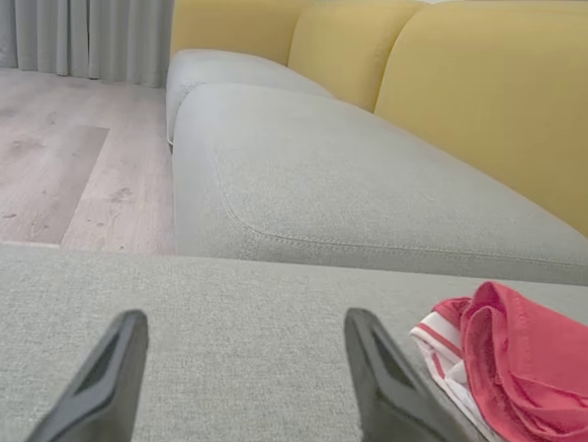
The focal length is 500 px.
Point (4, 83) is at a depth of 267 centimeters.
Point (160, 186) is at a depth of 161 centimeters.
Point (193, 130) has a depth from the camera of 106 centimeters.
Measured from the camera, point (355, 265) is 57 centimeters away.
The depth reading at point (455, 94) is 122 centimeters.
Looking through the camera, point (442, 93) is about 127 centimeters away.
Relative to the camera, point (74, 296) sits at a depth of 28 centimeters.
